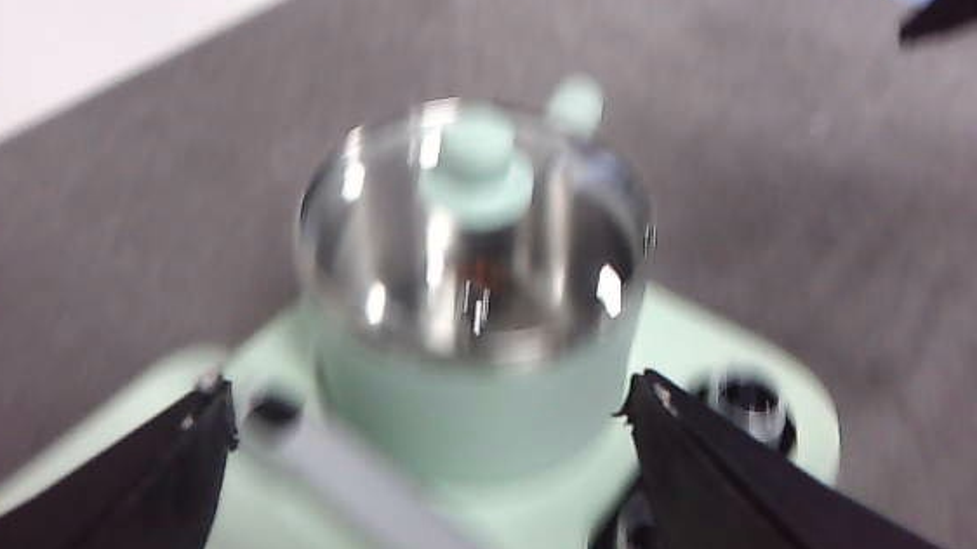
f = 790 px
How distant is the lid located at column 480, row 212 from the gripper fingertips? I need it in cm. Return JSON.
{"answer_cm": 22.4}
